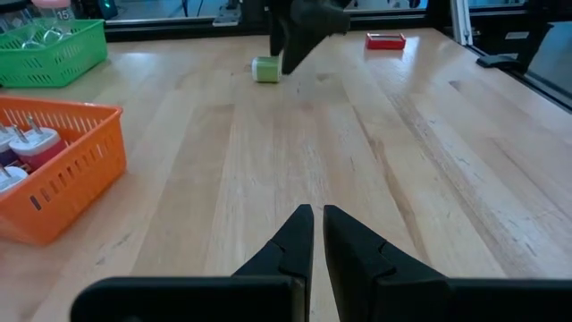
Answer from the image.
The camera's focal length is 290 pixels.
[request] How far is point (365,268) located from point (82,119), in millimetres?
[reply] 273 millimetres
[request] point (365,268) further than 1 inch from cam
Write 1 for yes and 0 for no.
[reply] 1
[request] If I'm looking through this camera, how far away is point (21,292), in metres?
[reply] 0.174 metres
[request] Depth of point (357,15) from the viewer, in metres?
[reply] 0.576 metres
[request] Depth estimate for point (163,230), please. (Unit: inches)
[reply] 8.2 inches
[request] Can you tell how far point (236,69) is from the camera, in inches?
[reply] 17.1 inches
